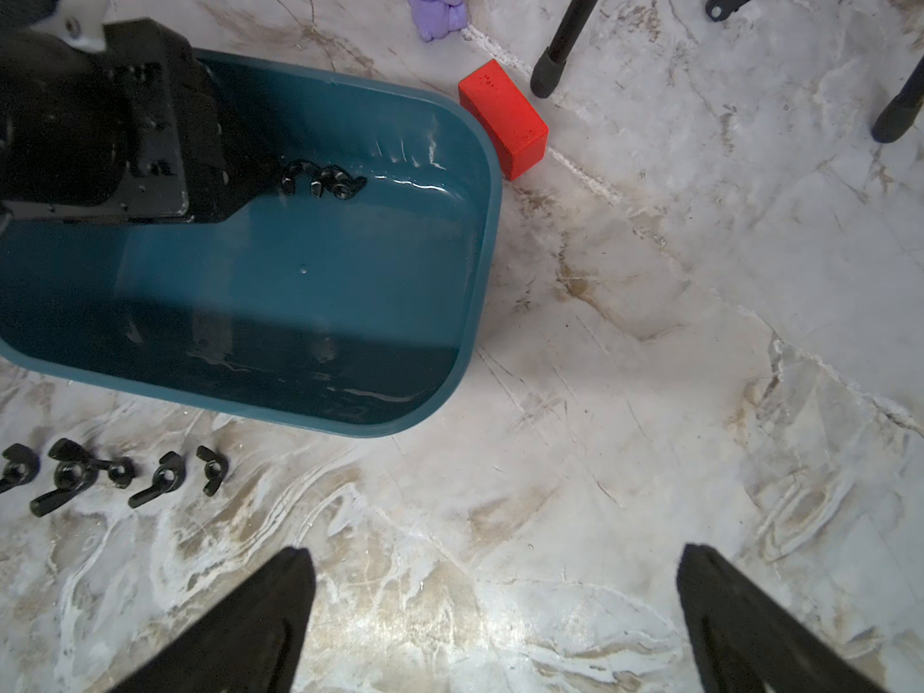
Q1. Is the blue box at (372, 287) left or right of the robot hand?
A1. Left.

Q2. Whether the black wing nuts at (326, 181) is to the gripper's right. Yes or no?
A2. No.

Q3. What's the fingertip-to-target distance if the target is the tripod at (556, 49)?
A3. 264 millimetres.

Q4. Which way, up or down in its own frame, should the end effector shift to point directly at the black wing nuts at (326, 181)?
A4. Up.

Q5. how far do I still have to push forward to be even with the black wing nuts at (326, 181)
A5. 206 millimetres.

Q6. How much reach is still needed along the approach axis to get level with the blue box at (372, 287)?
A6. 172 millimetres.

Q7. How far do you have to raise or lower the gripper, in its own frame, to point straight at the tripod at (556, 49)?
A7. 132 millimetres up.

